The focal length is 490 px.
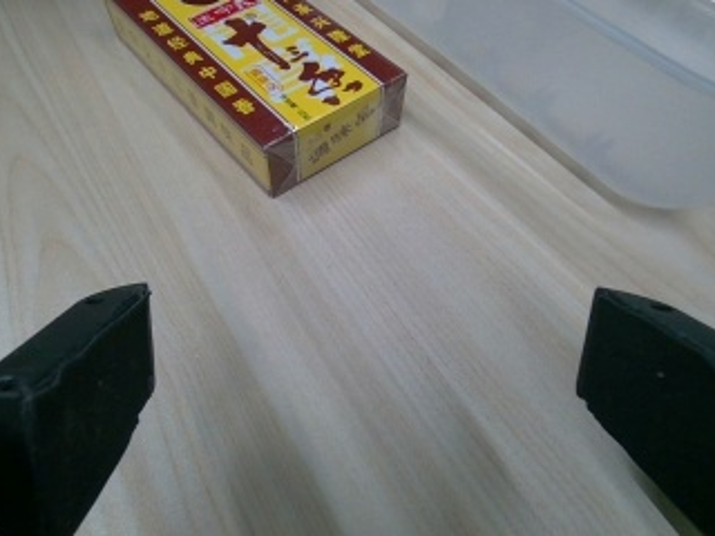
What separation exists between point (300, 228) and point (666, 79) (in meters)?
0.11

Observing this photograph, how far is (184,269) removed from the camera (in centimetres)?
14.7

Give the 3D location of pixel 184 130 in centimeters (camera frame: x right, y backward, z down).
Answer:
(-6.6, -17.9, -5.2)

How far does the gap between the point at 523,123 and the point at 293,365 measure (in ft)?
0.40

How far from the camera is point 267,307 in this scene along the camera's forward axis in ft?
0.47

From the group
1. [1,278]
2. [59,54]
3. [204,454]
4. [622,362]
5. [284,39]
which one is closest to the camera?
[622,362]

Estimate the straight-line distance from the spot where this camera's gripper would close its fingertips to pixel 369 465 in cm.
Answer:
4.3

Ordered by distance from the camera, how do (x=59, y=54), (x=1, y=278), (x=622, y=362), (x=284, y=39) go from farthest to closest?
(x=59, y=54) > (x=284, y=39) > (x=1, y=278) > (x=622, y=362)

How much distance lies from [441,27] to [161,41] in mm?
105

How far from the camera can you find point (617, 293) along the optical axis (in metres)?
0.09

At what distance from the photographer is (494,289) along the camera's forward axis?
0.15m

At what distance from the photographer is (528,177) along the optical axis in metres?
0.17

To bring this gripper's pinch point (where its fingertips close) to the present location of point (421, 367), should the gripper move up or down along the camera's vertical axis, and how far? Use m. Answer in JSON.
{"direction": "down", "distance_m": 0.021}

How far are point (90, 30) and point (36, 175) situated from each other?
8.9cm

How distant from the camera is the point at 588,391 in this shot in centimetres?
9.4

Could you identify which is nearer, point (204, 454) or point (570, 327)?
point (204, 454)

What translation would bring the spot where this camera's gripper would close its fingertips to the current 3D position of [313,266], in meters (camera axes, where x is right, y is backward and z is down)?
(-0.013, -0.037, -0.007)

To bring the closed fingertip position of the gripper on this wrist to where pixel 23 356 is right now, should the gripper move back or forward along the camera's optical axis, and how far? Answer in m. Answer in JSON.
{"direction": "back", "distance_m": 0.054}

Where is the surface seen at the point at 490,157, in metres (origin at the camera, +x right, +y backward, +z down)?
(0.047, -0.179, -0.040)

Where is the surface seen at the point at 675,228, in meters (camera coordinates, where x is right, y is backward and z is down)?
(0.103, -0.166, -0.013)

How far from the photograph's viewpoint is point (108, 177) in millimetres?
165

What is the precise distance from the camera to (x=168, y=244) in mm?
151

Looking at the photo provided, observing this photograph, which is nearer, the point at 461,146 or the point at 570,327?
the point at 570,327

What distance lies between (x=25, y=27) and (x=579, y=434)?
27.2 centimetres

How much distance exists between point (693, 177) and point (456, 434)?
0.10 m

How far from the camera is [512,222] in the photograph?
16.3 cm

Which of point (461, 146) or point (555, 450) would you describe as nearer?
point (555, 450)
